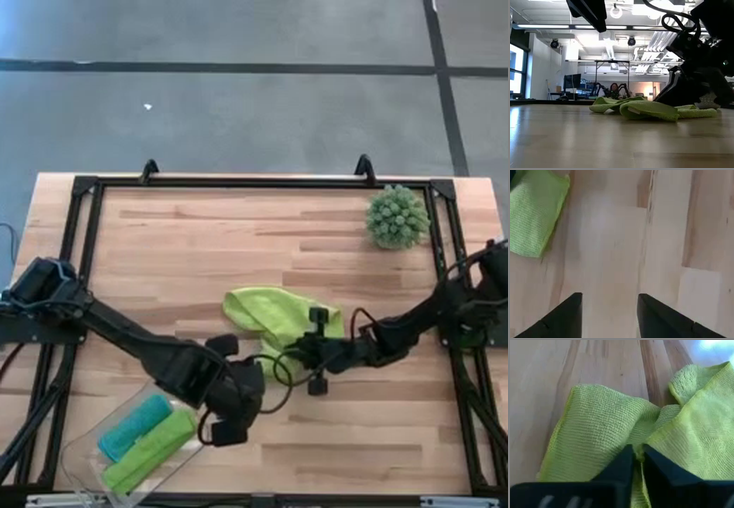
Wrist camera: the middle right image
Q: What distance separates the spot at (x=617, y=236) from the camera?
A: 235 millimeters from the camera.
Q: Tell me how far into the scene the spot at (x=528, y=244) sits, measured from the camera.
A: That's 216 millimeters.
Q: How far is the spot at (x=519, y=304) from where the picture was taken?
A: The depth is 213 millimeters.
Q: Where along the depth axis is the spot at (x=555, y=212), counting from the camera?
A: Depth: 227 millimeters.
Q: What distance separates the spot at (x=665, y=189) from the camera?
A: 248 millimeters.
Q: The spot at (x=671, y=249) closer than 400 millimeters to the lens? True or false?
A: true
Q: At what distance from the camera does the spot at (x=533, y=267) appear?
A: 218 millimeters from the camera.
